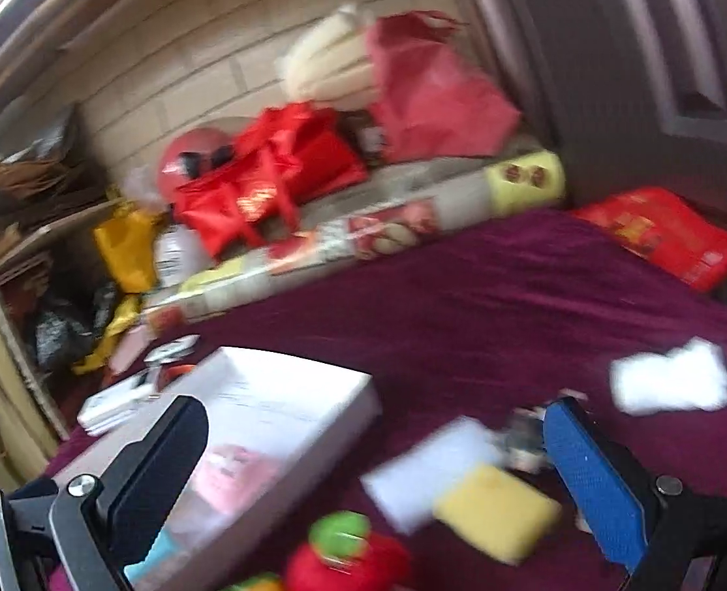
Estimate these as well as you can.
When you look at this picture and think about how far things are from the camera, which would you say is nearer, pixel column 647, row 427 or pixel column 697, row 115?
Answer:
pixel column 647, row 427
Is pixel column 201, row 302 nearer the camera than pixel column 136, row 383 is? (yes/no)
Answer:
no
Need depth of pixel column 623, row 495 from the camera. Answer in cm. Say it as you would aloud.
Answer:
six centimetres
What's the z-distance of pixel column 275, row 203 from the camera? Answer in cm. Say it as you would aloud.
Answer:
seventy-seven centimetres
What's the depth of pixel column 222, row 73 in this frame? Answer in cm. Say it as you would aloud.
Answer:
one hundred centimetres
